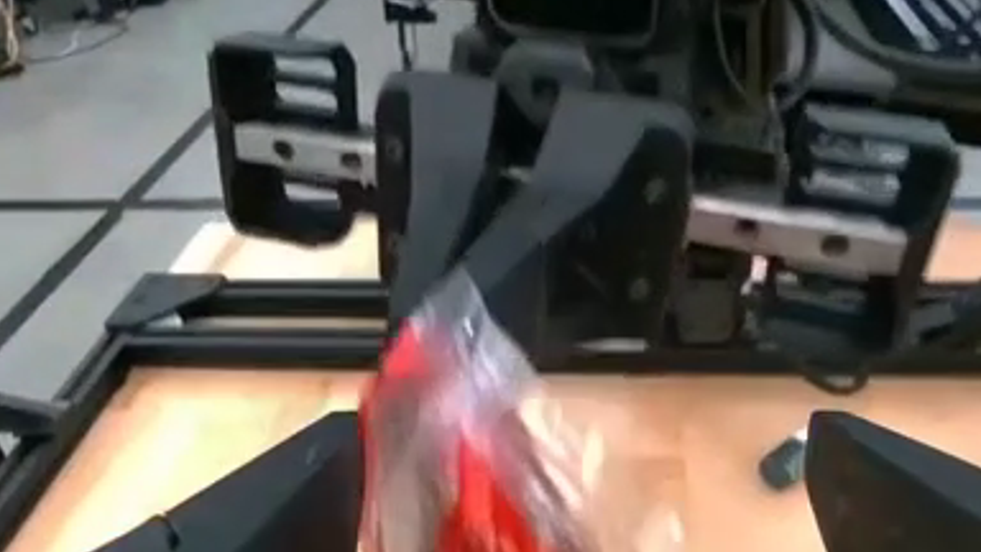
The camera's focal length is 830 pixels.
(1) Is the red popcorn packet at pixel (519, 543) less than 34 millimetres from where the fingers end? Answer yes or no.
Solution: yes
